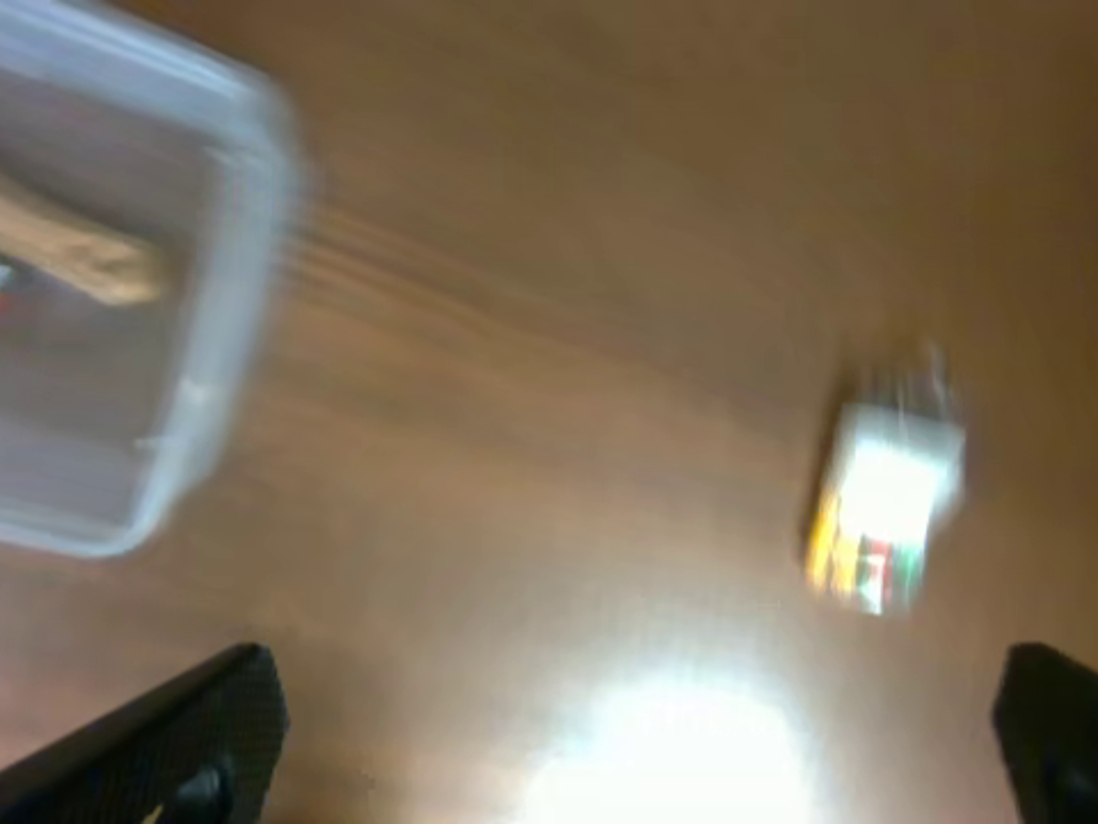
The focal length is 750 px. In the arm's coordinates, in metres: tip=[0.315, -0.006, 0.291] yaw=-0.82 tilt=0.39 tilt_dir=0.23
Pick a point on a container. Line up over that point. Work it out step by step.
Container: at (69, 403)
Where the gripper would land: (516, 421)
Error right in the image ≈ -0.211 m
Error up in the image ≈ 0.011 m
Image right, in the arm's axes = (cos(yaw), sin(yaw)) = (cos(-0.82), sin(-0.82)) = (0.682, -0.731)
Image up, in the arm's axes = (-sin(yaw), cos(yaw)) = (0.731, 0.682)
Move = error right * image right + error up * image up = -0.211 * (0.682, -0.731) + 0.011 * (0.731, 0.682) = (-0.136, 0.162) m
New position = tip + move = (0.315, -0.006) + (-0.136, 0.162) = (0.179, 0.156) m
Distance to move = sqrt((-0.136)^2 + 0.162^2) = 0.212 m
Lined up to begin with (within 0.02 m)? 0.212 >= 0.02, so no
